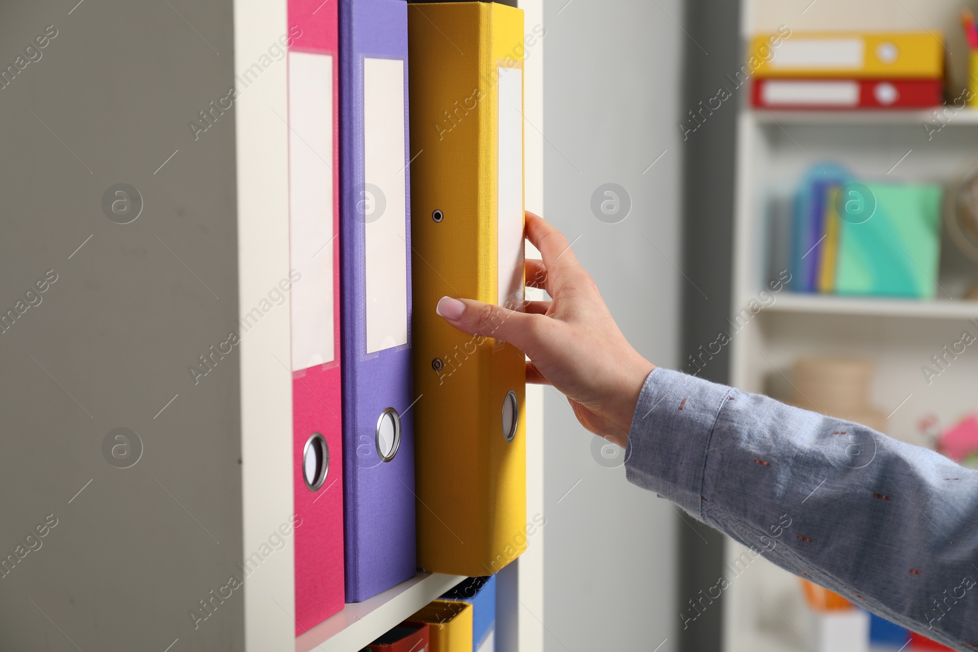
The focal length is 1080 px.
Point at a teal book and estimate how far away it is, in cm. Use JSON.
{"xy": [889, 239], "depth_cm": 177.2}
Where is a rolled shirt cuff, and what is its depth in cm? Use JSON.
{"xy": [674, 435], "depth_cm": 97.5}
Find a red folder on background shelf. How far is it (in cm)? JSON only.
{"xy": [847, 94], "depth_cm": 170.3}
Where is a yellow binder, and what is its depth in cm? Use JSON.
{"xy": [848, 55], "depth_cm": 167.8}
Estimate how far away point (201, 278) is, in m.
0.719
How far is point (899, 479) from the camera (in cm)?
92.6
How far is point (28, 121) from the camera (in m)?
0.763
